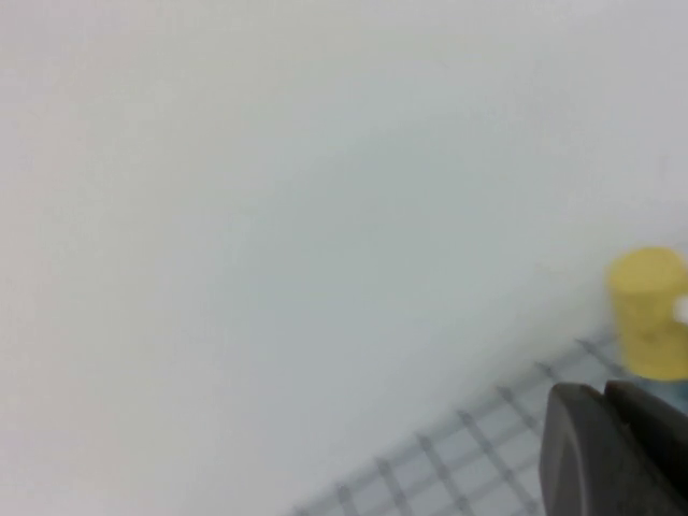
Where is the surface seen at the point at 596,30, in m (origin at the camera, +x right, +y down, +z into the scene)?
(0.220, -0.207, 0.583)

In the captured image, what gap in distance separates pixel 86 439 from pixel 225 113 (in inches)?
13.19

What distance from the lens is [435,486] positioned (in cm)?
65.9

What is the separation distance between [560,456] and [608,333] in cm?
67.3

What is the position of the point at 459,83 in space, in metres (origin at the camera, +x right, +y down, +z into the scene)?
(0.098, -0.159, 0.573)

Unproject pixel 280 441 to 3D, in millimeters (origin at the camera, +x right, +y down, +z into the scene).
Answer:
(-70, 184, 684)

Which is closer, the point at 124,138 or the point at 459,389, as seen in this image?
the point at 124,138

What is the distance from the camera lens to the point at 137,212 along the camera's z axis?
0.55m

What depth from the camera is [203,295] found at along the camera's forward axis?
0.59 m

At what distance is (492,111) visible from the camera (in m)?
0.59

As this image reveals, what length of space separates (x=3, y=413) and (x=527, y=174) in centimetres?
52.6

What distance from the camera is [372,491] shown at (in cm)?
69.4

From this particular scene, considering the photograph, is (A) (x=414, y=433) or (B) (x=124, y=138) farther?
(A) (x=414, y=433)

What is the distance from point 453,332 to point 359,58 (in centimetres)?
29.8

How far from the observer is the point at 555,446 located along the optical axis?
0.11m

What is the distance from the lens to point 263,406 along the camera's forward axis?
2.173 ft

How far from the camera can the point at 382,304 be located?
64.9cm

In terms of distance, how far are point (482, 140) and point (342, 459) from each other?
0.37 m

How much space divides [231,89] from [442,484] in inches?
16.79

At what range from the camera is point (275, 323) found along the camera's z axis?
626 mm
